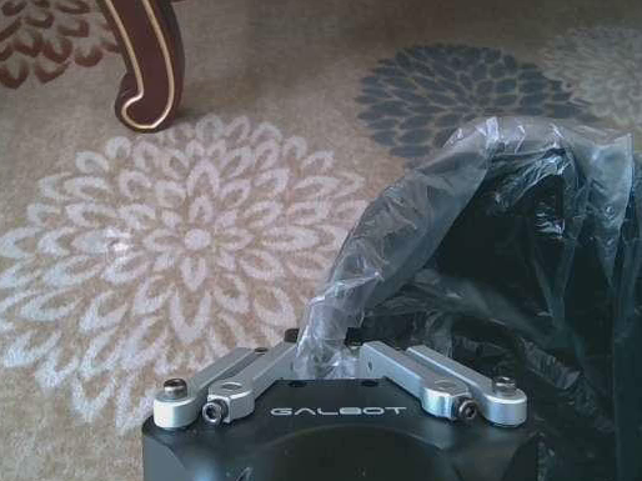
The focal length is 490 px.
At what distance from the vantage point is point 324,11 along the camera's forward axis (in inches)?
35.83

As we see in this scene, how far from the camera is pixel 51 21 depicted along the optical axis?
2.670 feet

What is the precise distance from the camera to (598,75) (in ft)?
2.817

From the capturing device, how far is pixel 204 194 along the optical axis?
0.616 m

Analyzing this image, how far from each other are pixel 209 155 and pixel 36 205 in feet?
0.728

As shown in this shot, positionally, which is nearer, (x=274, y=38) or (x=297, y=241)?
(x=297, y=241)

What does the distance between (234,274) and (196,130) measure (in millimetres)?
247

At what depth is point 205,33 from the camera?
83.3cm

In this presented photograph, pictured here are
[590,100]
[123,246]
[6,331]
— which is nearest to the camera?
[6,331]

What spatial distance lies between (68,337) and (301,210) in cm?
29.8

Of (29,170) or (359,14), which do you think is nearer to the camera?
(29,170)

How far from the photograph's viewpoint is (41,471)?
414mm

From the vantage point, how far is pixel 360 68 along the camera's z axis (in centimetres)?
81.2

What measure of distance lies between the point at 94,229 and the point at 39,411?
0.695 ft

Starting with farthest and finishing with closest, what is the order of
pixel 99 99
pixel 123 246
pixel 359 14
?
1. pixel 359 14
2. pixel 99 99
3. pixel 123 246

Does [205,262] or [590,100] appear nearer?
[205,262]

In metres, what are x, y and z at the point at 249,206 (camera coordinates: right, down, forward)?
(-0.090, -0.042, 0.612)

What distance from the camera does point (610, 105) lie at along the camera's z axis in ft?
2.651

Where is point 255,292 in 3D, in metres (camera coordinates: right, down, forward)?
(-0.072, 0.057, 0.540)

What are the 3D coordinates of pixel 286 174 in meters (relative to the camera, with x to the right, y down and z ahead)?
(-0.046, -0.088, 0.651)

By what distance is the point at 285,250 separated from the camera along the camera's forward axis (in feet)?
1.896

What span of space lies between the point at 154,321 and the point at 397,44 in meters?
0.638

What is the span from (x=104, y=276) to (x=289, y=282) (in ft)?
0.669
